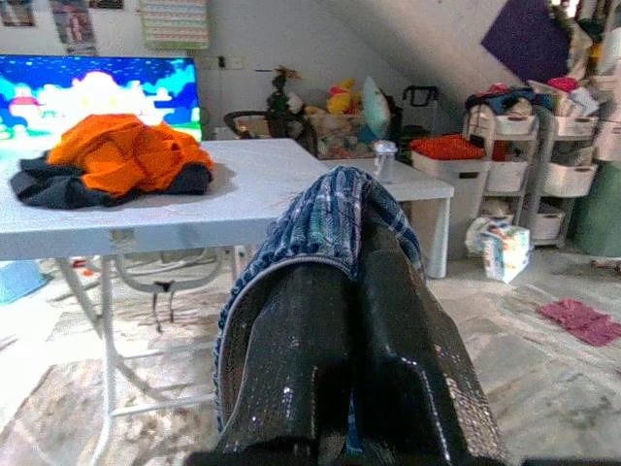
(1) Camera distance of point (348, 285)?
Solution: Looks like 7.1 centimeters.
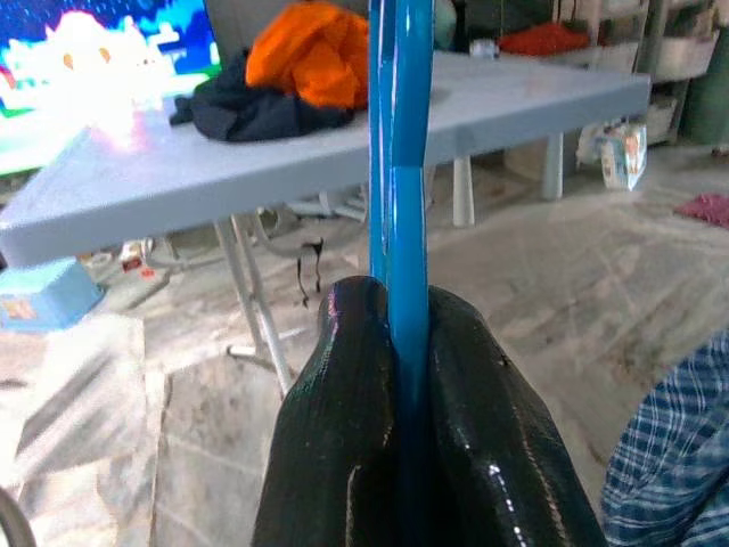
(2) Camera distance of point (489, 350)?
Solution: Looks like 6.9 centimeters.
